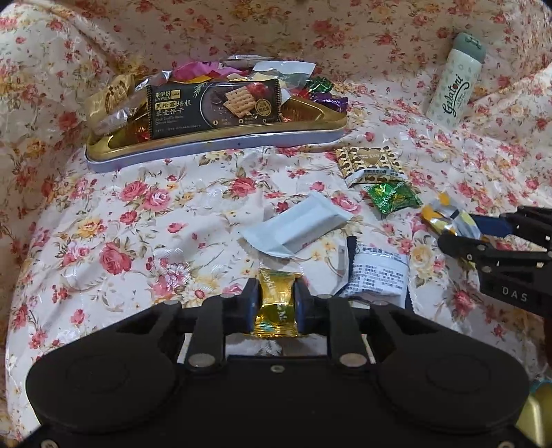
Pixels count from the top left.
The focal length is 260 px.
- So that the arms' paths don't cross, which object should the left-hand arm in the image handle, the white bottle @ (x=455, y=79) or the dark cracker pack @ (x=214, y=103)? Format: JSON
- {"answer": "the dark cracker pack"}
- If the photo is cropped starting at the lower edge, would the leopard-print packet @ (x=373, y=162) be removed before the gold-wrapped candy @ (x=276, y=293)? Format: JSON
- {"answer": "no"}
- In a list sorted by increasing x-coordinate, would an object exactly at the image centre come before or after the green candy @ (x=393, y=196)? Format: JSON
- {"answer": "before"}
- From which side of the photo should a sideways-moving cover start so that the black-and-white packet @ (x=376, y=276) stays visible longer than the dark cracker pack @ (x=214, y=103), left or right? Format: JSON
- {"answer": "left"}
